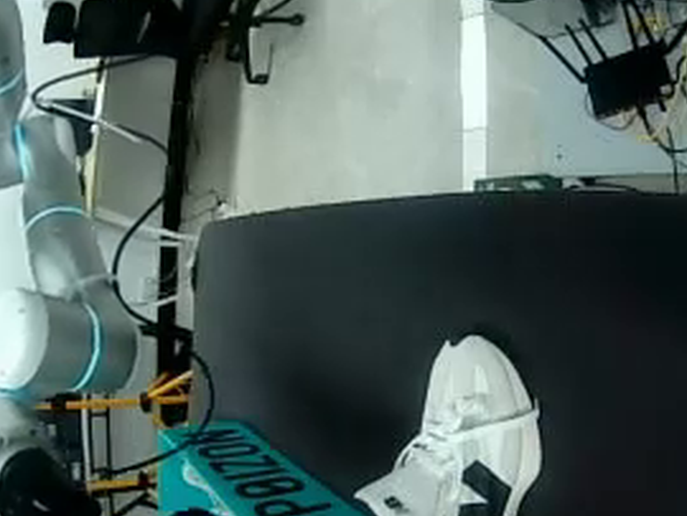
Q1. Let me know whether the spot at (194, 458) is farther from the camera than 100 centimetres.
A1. no

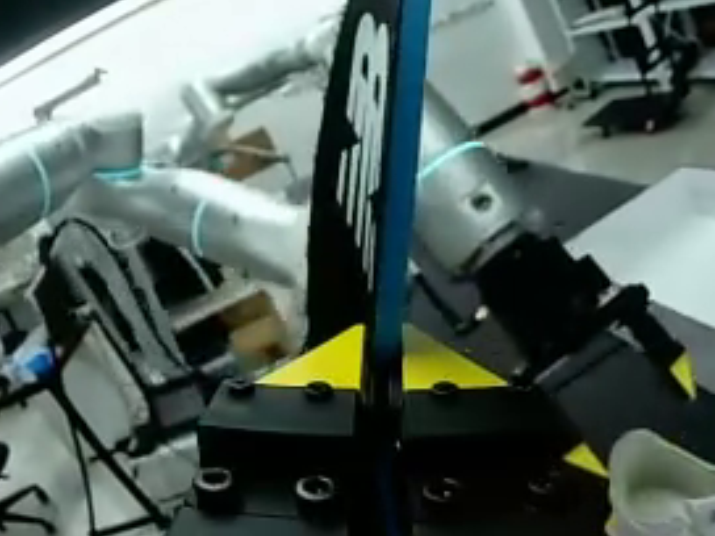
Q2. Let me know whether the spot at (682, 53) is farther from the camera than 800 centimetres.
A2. no

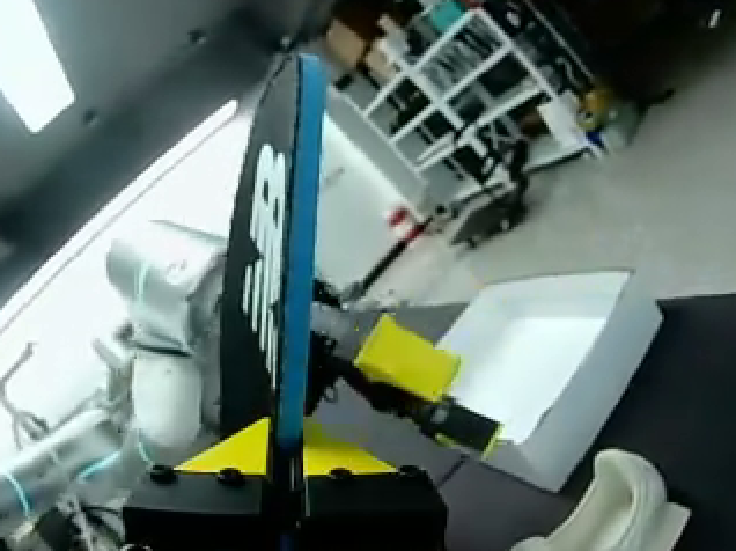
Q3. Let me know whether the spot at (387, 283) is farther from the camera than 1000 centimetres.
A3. no

